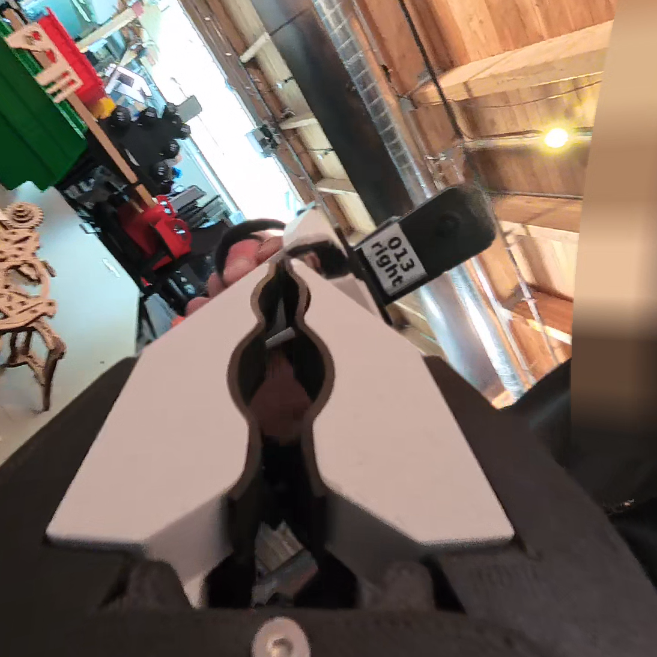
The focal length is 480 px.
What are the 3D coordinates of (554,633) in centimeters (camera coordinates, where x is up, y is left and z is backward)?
(-3.4, -2.5, -5.8)

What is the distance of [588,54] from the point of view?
2.686 metres

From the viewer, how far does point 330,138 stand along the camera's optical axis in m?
4.550

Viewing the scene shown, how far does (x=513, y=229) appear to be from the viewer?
14.794 feet

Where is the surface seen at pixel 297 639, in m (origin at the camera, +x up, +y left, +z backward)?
(-0.032, 0.004, -0.052)

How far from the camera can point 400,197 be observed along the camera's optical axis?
484.0 cm

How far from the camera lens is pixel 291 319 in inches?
5.04

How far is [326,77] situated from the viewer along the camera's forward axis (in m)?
4.276

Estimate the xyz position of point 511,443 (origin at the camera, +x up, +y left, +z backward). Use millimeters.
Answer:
(-18, -28, -81)

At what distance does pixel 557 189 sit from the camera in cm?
413.7

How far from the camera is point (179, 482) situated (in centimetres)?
7.0

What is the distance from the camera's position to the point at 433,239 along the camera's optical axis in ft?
1.018
